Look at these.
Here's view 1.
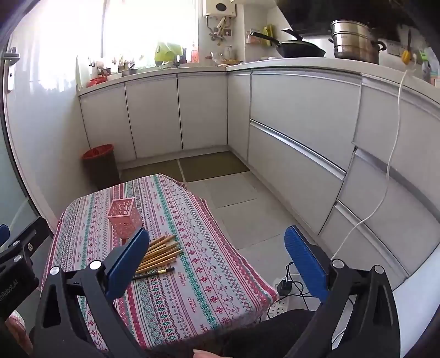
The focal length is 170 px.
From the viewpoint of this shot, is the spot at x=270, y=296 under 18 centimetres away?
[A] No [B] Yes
[A] No

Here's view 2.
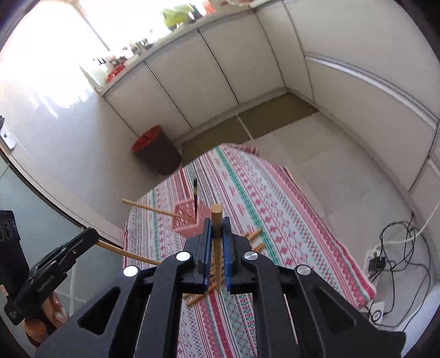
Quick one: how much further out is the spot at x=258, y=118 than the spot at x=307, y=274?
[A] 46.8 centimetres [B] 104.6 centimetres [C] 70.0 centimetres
[B] 104.6 centimetres

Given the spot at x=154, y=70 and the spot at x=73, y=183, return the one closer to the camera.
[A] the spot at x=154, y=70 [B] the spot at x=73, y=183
[B] the spot at x=73, y=183

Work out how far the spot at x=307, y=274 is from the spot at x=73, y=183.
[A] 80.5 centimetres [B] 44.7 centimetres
[A] 80.5 centimetres

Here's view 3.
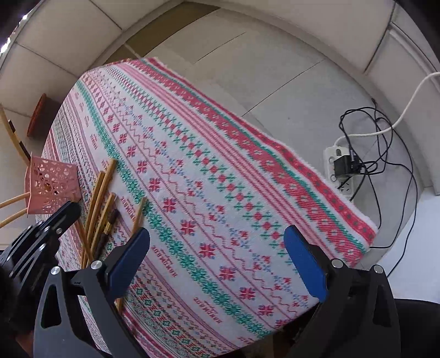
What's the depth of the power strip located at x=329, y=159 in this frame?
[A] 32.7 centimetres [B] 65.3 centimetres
[A] 32.7 centimetres

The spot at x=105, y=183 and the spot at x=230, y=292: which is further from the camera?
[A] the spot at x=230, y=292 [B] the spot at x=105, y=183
[B] the spot at x=105, y=183

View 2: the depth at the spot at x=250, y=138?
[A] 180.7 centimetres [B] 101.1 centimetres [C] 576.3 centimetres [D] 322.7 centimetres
[B] 101.1 centimetres

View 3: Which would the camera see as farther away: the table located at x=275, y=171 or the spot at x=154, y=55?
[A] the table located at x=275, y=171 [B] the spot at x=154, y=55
[B] the spot at x=154, y=55

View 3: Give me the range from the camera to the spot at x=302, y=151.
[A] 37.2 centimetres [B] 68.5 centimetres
[A] 37.2 centimetres

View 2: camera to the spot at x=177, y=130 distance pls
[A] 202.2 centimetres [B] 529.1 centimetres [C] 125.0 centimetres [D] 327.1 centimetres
[C] 125.0 centimetres

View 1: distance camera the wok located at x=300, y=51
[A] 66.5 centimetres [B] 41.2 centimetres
[A] 66.5 centimetres

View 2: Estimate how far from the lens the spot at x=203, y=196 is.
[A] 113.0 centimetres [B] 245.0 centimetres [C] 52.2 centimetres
[C] 52.2 centimetres

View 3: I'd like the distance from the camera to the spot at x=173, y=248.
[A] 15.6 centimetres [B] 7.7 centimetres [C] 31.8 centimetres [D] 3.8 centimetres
[A] 15.6 centimetres

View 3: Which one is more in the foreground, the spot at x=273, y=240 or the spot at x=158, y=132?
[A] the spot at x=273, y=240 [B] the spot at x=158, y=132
[A] the spot at x=273, y=240

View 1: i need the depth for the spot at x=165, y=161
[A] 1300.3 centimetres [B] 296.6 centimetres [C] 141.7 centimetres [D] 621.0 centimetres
[C] 141.7 centimetres

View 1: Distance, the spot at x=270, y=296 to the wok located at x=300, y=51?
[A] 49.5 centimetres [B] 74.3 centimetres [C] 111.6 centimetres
[C] 111.6 centimetres

